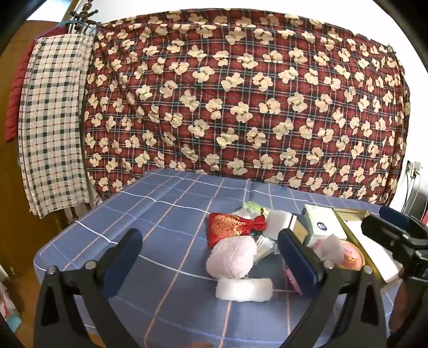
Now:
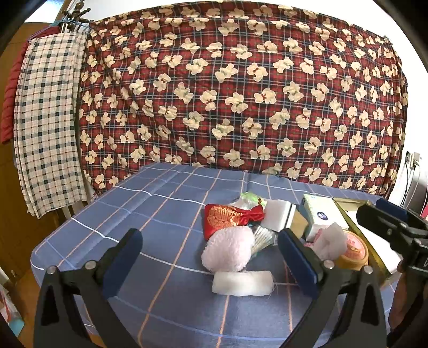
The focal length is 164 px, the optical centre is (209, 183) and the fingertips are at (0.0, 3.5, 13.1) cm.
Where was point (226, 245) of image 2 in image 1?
[230, 254]
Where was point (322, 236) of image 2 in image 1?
[321, 247]
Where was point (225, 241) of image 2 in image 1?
[229, 250]
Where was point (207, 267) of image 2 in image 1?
[211, 273]
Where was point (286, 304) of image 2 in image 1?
[285, 310]
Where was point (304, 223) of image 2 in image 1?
[304, 233]
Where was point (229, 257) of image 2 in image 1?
[232, 265]
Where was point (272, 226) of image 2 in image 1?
[273, 236]
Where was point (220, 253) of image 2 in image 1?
[224, 261]
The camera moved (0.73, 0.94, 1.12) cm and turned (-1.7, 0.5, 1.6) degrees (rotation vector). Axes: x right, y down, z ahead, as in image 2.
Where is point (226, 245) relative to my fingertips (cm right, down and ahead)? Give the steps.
Same point in image 1: (230, 254)
Lens distortion: small
Without the rotation = (230, 254) rotated by (1.7, -0.5, -1.6) degrees = (230, 248)
Shift in x = 230 - 226 = 4 px, too small to triangulate
Depth ≈ 19.7 cm
Right of the camera ≈ 2.2 cm
Down from the camera ≈ 8.0 cm
From the fingertips = (right, down, depth) - fingertips = (2.2, 8.0, 19.7) - (0.0, 3.5, 13.1) = (2.2, 4.5, 6.6) cm
Is that point where the fingertips would close? no
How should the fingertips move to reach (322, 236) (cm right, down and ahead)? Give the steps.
Same point in image 1: (321, 247)
Lens distortion: too large to triangulate
Depth ≈ 18.2 cm
Right of the camera ≈ 16.0 cm
Down from the camera ≈ 7.6 cm
From the fingertips = (right, down, depth) - fingertips = (16.0, 7.6, 18.2) - (0.0, 3.5, 13.1) = (16.0, 4.1, 5.1) cm
Is that point where the fingertips would close? no
